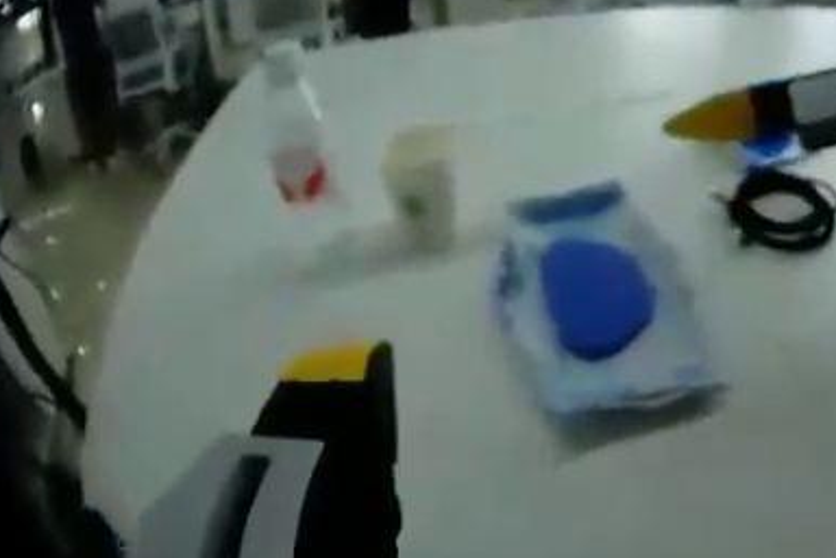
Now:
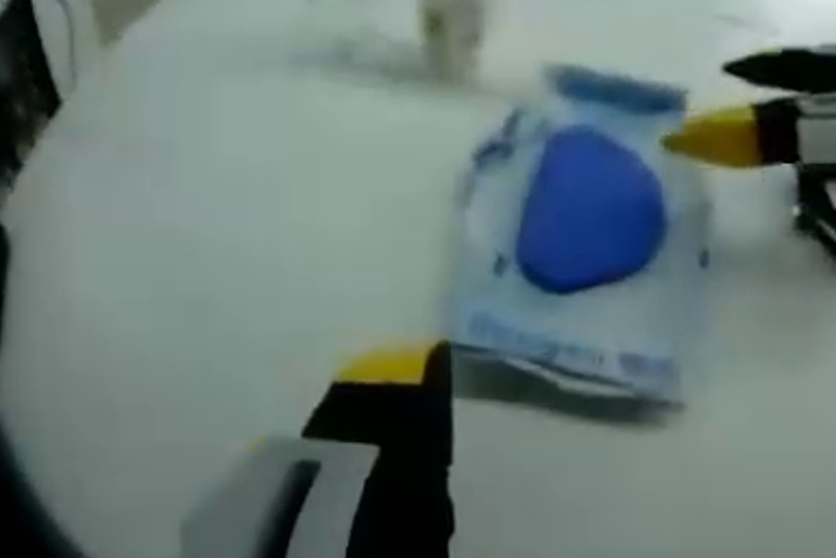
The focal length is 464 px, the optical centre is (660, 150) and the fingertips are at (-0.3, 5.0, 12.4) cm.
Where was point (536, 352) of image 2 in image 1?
[618, 394]
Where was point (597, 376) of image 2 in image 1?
[665, 390]
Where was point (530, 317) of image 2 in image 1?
[600, 377]
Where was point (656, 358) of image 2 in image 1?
[694, 364]
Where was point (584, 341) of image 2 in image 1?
[644, 374]
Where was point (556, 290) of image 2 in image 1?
[606, 354]
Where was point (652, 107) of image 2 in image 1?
[597, 207]
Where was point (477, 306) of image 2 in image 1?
[561, 387]
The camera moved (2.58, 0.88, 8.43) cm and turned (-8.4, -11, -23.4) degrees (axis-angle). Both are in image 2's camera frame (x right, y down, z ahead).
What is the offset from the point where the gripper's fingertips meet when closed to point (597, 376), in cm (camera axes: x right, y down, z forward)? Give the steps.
Match in image 1: (665, 390)
Lens distortion: too large to triangulate
Depth ≈ 16.5 cm
Right of the camera ≈ -2.5 cm
Down from the camera ≈ 8.9 cm
Offset = (right, down, depth) - fingertips = (-2.5, 8.9, 16.5) - (-0.3, 5.0, 12.4) = (-2.2, 3.9, 4.1) cm
Between the fingers? no
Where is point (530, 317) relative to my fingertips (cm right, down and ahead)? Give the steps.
Match in image 1: (600, 377)
Lens distortion: too large to triangulate
Depth ≈ 18.5 cm
Right of the camera ≈ -5.6 cm
Down from the camera ≈ 7.2 cm
Offset = (right, down, depth) - fingertips = (-5.6, 7.2, 18.5) - (-0.3, 5.0, 12.4) = (-5.3, 2.2, 6.1) cm
Between the fingers? no
